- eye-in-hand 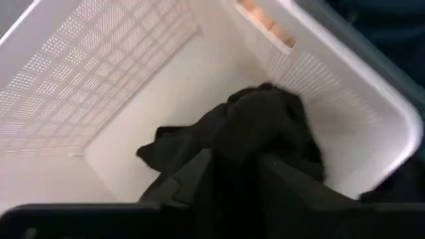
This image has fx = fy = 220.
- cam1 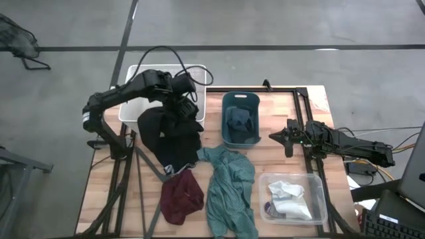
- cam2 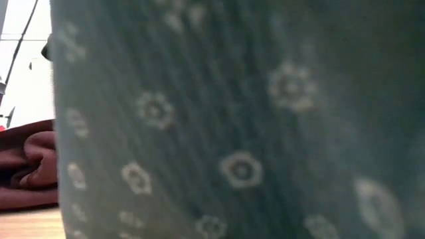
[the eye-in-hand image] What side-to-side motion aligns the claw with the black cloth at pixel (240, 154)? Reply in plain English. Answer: The lateral offset of the black cloth at pixel (240, 154) from the gripper fingertips is 0.2 centimetres right.
